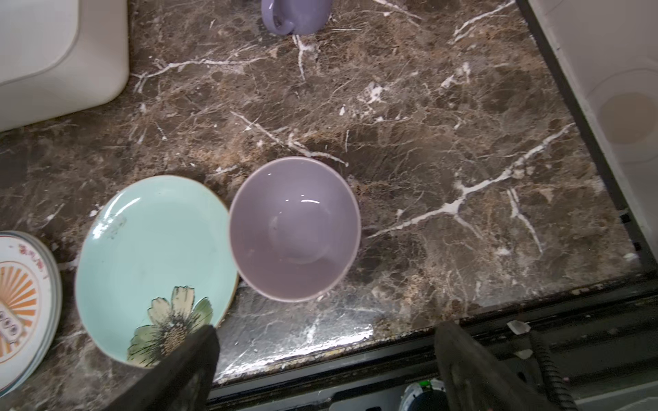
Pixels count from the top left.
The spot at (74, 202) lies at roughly 309 millimeters from the camera.
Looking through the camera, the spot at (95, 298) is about 266 millimeters away.
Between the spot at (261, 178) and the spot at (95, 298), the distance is 248 millimeters.
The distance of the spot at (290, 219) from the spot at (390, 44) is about 252 millimeters.
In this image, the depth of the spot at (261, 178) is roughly 212 millimeters.
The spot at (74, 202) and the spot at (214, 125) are 211 millimeters apart.
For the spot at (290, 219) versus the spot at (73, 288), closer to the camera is the spot at (290, 219).
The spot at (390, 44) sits 303 millimeters from the camera.
